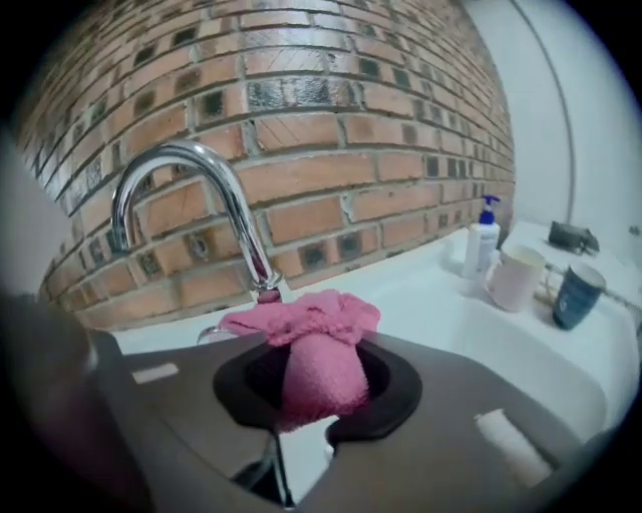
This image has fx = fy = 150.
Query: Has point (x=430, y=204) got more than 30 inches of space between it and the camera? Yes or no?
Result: No
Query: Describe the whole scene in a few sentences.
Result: A wide-angle view shows a white sink and counter against a brick wall, with a curved, shiny metal tap on the left. A pink cloth is bunched up at the gripper in the foreground. On the right are a white pump bottle with a blue top, a pale mug, a blue mug and a small dark object.
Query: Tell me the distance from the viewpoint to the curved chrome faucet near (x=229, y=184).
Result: 4.3 inches
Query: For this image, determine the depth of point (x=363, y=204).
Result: 9.2 inches
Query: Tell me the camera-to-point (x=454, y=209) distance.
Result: 12.2 inches
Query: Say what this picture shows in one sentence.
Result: A gripper holds a pink cloth over a white sink area beside a brick wall, with a tap, a pump bottle and two mugs nearby.
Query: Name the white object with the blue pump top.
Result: A pump bottle
